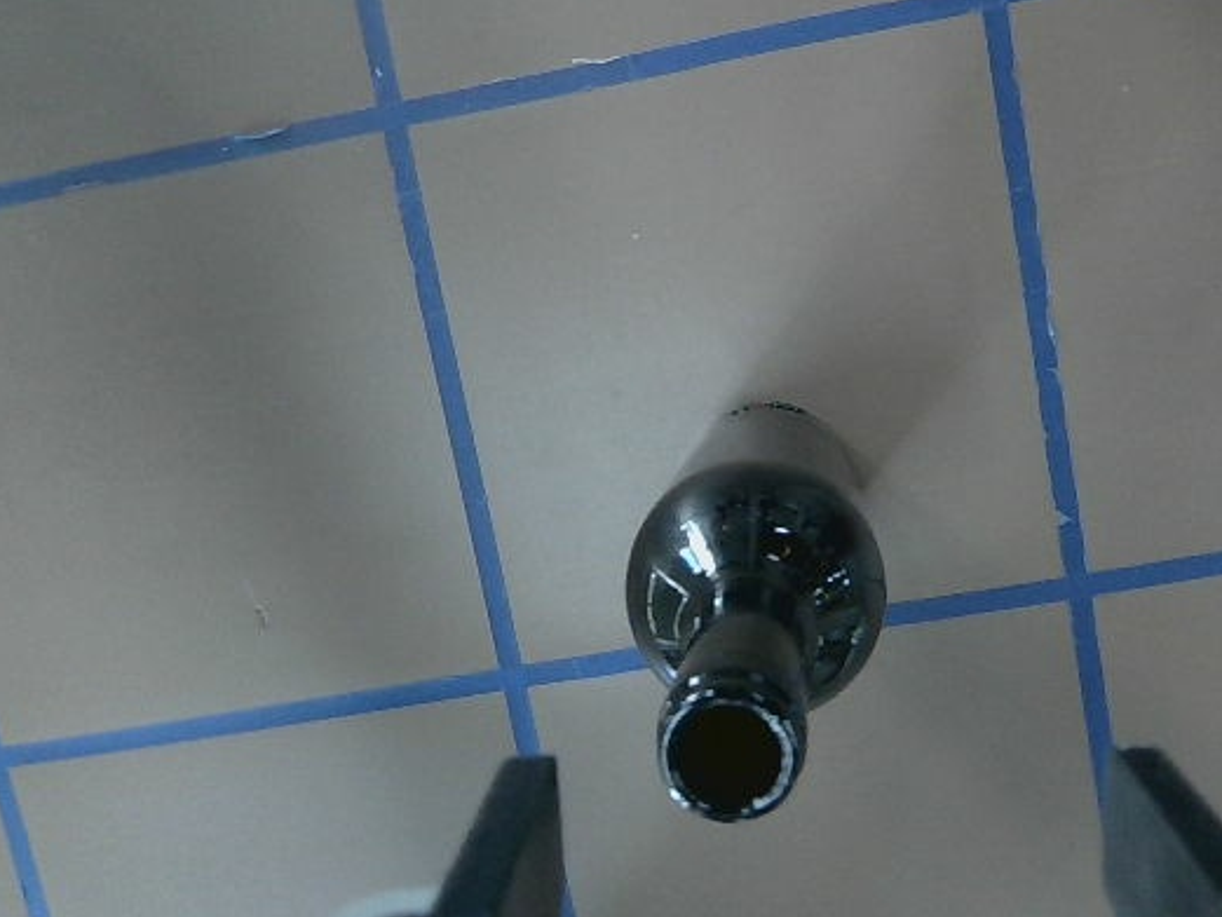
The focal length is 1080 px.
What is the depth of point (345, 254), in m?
0.443
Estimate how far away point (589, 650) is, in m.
0.460
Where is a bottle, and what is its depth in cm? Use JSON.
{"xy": [754, 573], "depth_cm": 27.4}
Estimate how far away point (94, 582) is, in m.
0.467
